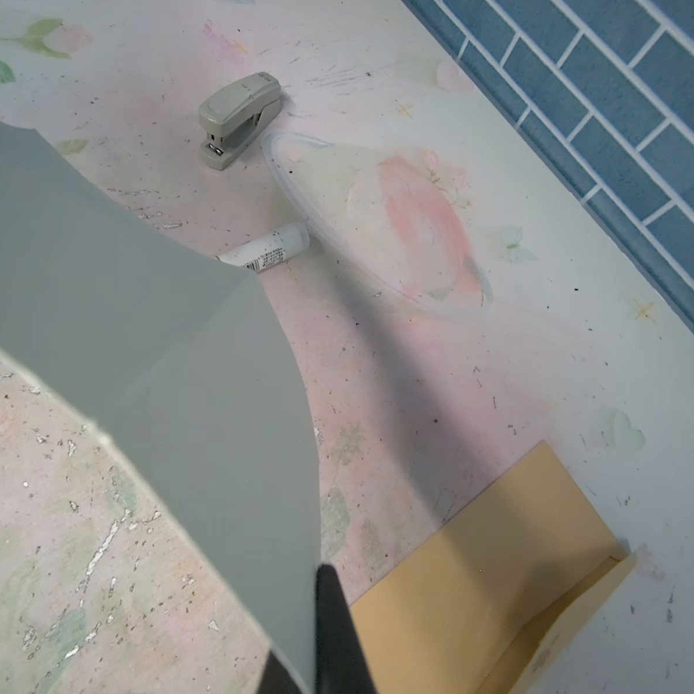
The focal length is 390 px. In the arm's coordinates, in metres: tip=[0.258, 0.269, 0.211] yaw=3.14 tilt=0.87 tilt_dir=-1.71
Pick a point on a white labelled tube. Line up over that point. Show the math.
White labelled tube: at (272, 247)
Where the gripper would land: (261, 554)
Error right in the image ≈ 0.000 m
Error up in the image ≈ 0.223 m
Image right, in the arm's axes = (cos(yaw), sin(yaw)) = (cos(3.14), sin(3.14)) = (-1.000, 0.002)
Image up, in the arm's axes = (-sin(yaw), cos(yaw)) = (-0.002, -1.000)
Move = error right * image right + error up * image up = 0.000 * (-1.000, 0.002) + 0.223 * (-0.002, -1.000) = (0.000, -0.223) m
New position = tip + move = (0.258, 0.269) + (0.000, -0.223) = (0.258, 0.046) m
Distance to move = sqrt(0.000^2 + (-0.223)^2) = 0.223 m
Lined up to begin with (within 0.02 m)? 0.223 >= 0.02, so no
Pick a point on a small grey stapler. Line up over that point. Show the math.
Small grey stapler: at (240, 117)
Where the gripper would land: (261, 554)
Error right in the image ≈ -0.035 m
Error up in the image ≈ 0.346 m
Image right, in the arm's axes = (cos(yaw), sin(yaw)) = (cos(3.14), sin(3.14)) = (-1.000, 0.002)
Image up, in the arm's axes = (-sin(yaw), cos(yaw)) = (-0.002, -1.000)
Move = error right * image right + error up * image up = -0.035 * (-1.000, 0.002) + 0.346 * (-0.002, -1.000) = (0.034, -0.346) m
New position = tip + move = (0.258, 0.269) + (0.034, -0.346) = (0.292, -0.077) m
Distance to move = sqrt(0.034^2 + (-0.346)^2) = 0.348 m
Lined up to begin with (within 0.02 m)? 0.348 >= 0.02, so no
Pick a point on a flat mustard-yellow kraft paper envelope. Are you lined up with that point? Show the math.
Flat mustard-yellow kraft paper envelope: at (496, 571)
Where the gripper would land: (261, 554)
Error right in the image ≈ 0.178 m
Error up in the image ≈ -0.013 m
Image right, in the arm's axes = (cos(yaw), sin(yaw)) = (cos(3.14), sin(3.14)) = (-1.000, 0.002)
Image up, in the arm's axes = (-sin(yaw), cos(yaw)) = (-0.002, -1.000)
Move = error right * image right + error up * image up = 0.178 * (-1.000, 0.002) + (-0.013) * (-0.002, -1.000) = (-0.178, 0.013) m
New position = tip + move = (0.258, 0.269) + (-0.178, 0.013) = (0.080, 0.282) m
Distance to move = sqrt((-0.178)^2 + 0.013^2) = 0.178 m
Lined up (within 0.02 m)? 0.178 >= 0.02, so no
